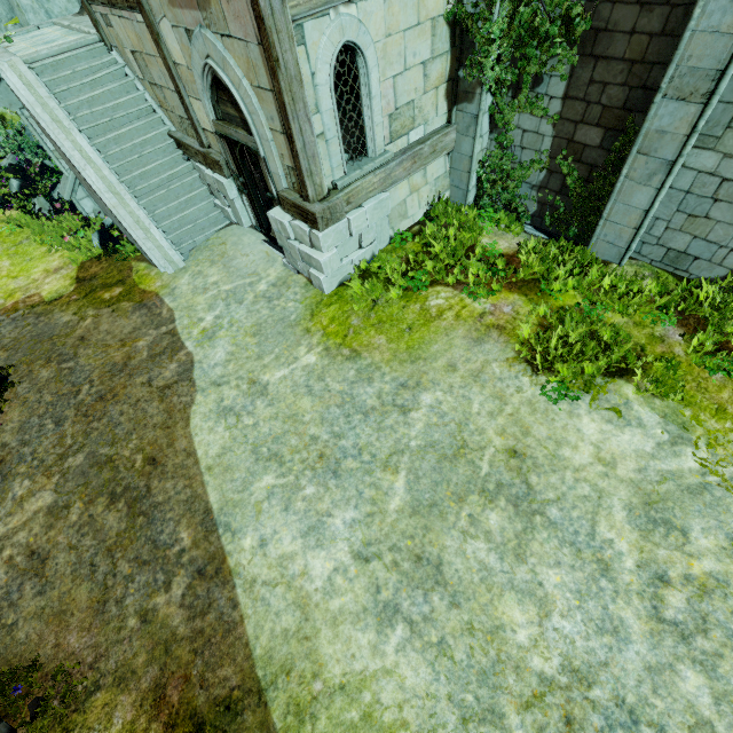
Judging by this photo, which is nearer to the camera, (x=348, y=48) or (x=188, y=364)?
(x=348, y=48)

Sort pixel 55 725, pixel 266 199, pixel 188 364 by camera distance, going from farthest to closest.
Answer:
pixel 266 199 → pixel 188 364 → pixel 55 725

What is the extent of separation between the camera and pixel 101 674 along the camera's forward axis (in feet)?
15.3

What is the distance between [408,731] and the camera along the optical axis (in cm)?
395

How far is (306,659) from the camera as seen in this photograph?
175 inches

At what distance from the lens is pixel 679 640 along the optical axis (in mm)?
4008

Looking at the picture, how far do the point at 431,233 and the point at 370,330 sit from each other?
281 centimetres

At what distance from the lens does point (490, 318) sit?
681 centimetres

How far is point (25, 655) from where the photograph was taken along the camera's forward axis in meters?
4.91

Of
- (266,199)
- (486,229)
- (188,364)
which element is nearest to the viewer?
(188,364)

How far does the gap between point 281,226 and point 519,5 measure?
18.9 feet

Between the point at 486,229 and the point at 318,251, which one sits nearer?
the point at 318,251

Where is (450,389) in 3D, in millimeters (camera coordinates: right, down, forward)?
(1453, 405, 6324)

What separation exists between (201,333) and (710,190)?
380 inches

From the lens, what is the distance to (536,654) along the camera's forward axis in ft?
13.7

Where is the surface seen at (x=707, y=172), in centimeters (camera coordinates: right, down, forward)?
(546, -311, 588)

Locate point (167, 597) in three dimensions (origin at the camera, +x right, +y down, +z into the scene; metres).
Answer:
(-2.78, 3.23, 5.12)

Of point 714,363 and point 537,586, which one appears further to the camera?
point 714,363

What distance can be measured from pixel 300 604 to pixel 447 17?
9.89m

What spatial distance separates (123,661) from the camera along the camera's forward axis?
4.71m

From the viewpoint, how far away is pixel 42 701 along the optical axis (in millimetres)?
4484

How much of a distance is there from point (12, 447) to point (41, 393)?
119 cm

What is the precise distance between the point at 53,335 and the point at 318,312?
635cm
